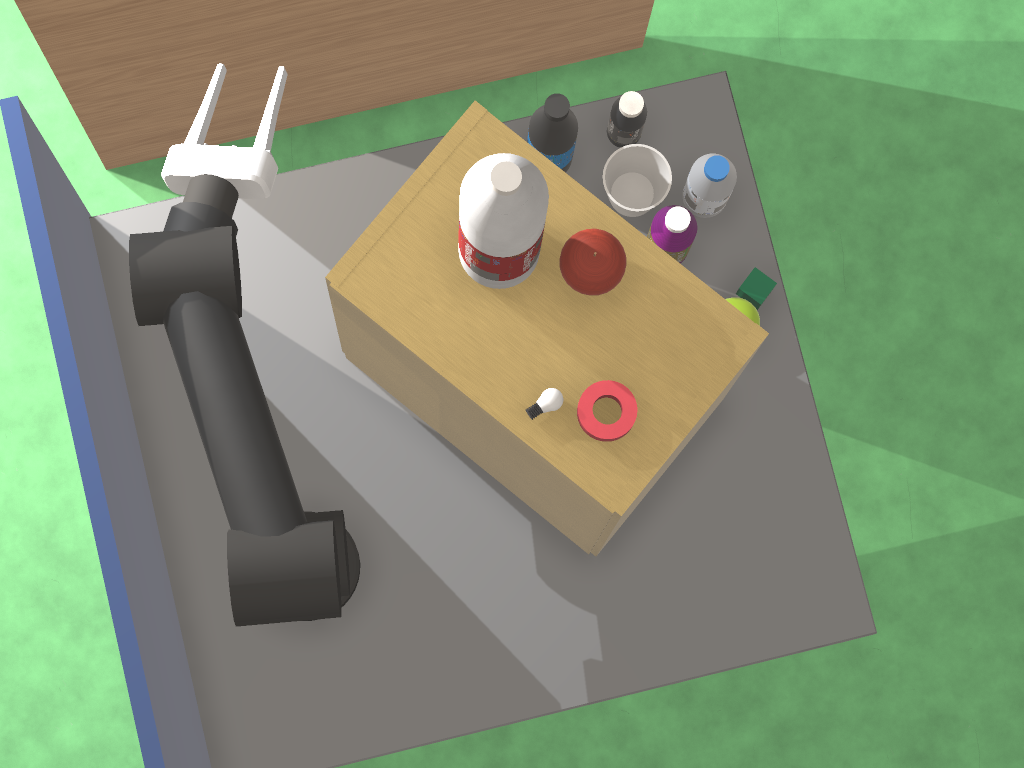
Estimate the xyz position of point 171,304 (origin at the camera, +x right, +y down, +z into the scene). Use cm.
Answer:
(-36.1, -8.4, 257.7)

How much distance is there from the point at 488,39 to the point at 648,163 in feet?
2.087

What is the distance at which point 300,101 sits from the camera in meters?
3.686

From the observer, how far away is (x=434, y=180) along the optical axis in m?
2.634

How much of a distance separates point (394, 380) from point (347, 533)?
210 mm

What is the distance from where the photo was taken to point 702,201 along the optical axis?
3.015 metres

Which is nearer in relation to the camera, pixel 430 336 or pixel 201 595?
pixel 430 336

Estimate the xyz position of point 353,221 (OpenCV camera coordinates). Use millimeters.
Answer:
(-201, -206, 3077)

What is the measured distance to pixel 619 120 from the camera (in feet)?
9.864

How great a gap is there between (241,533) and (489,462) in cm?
49.7

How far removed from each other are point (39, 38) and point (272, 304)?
47.0 cm

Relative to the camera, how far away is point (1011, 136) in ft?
12.595

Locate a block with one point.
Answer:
[756,288]

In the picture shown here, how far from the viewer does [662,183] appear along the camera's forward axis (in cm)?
304.6

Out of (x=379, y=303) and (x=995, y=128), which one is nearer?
(x=379, y=303)

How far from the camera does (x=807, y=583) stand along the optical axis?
301.6 cm

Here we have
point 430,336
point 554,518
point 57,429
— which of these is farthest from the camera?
point 57,429

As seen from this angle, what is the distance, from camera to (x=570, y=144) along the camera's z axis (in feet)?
9.709
